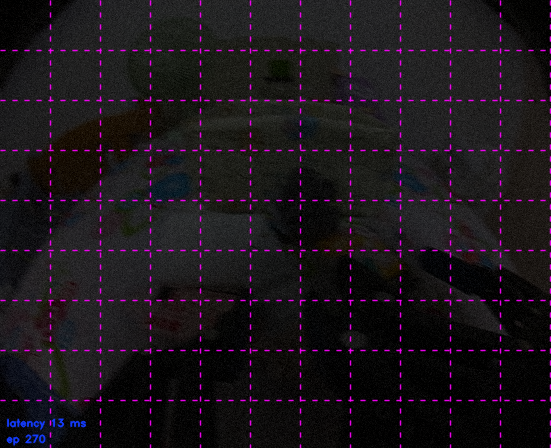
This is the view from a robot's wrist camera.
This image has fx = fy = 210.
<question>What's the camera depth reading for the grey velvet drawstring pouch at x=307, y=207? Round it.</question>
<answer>0.15 meters</answer>
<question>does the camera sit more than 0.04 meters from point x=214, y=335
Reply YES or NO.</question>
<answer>YES</answer>
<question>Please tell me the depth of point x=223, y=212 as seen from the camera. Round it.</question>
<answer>0.21 meters</answer>
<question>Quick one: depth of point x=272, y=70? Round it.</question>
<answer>0.38 meters</answer>
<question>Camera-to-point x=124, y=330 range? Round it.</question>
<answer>0.12 meters</answer>
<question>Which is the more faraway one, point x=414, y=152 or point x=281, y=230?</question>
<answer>point x=414, y=152</answer>
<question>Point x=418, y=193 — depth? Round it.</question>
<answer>0.27 meters</answer>
